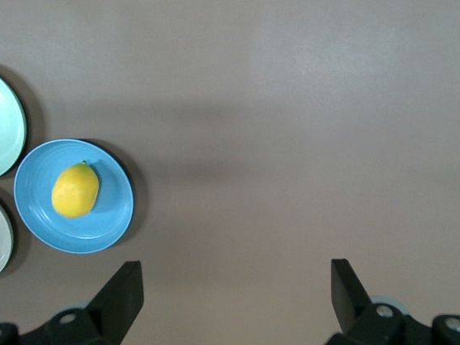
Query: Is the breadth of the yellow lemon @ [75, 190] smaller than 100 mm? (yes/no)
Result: yes
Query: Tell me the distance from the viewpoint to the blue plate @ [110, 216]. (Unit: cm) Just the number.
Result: 53.9
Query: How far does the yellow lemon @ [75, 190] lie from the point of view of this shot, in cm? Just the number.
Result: 47.8
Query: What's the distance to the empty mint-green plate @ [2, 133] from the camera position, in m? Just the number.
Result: 0.518
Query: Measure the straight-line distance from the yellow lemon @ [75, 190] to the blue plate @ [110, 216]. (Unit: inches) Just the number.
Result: 3.3
